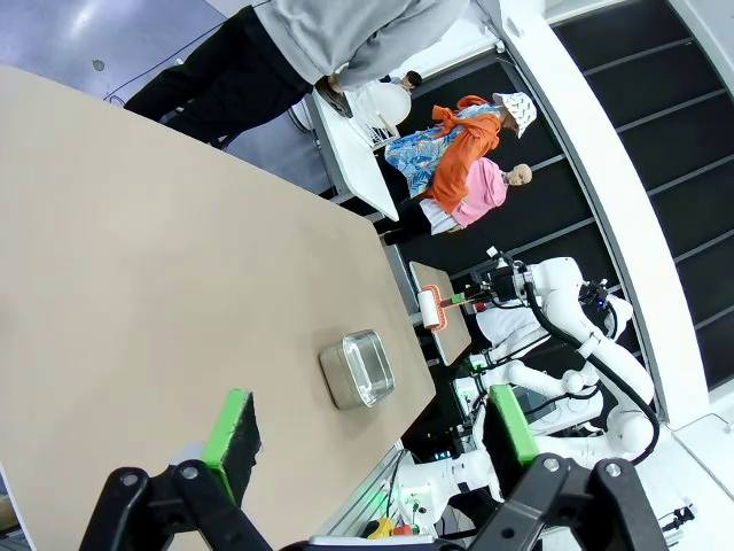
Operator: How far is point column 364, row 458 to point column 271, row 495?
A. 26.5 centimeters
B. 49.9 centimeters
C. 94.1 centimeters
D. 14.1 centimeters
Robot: A.
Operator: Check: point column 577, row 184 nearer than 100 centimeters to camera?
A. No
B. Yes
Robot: A.
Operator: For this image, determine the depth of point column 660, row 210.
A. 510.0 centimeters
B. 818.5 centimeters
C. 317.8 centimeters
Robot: C.
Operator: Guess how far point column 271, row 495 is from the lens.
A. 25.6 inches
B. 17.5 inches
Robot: B.
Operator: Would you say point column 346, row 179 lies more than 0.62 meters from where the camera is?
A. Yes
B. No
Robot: A.
